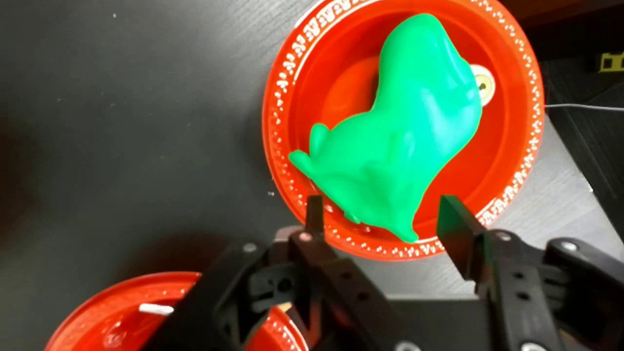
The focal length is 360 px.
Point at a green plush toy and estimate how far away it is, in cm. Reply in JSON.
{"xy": [409, 127], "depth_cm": 19.3}
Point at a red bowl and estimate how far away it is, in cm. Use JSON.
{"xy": [336, 99], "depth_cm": 25.2}
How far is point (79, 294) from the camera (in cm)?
26.3
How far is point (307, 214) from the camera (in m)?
0.143
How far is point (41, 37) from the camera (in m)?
0.222
